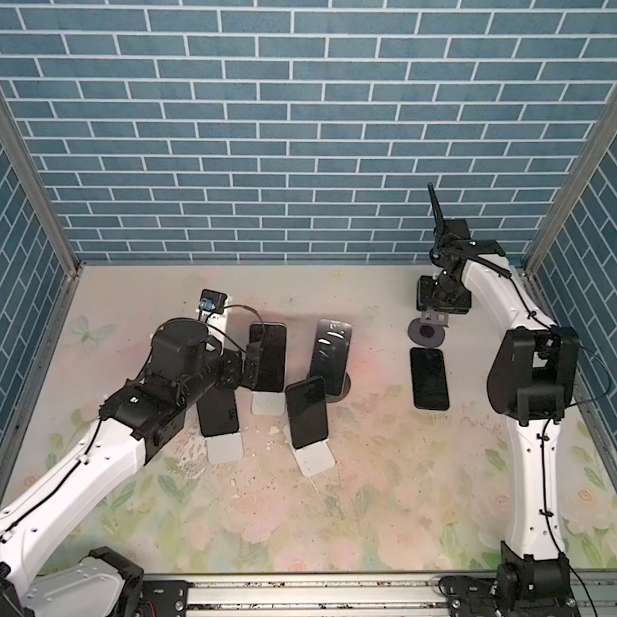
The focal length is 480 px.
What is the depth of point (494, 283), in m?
0.734
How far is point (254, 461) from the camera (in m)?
0.911
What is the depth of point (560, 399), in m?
0.655
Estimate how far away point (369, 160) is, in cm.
105.0
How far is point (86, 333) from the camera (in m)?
1.108
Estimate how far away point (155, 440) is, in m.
0.566
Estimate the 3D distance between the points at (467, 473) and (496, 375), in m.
0.310
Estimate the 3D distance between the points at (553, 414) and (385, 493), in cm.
34.3
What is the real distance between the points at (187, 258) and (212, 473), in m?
0.595
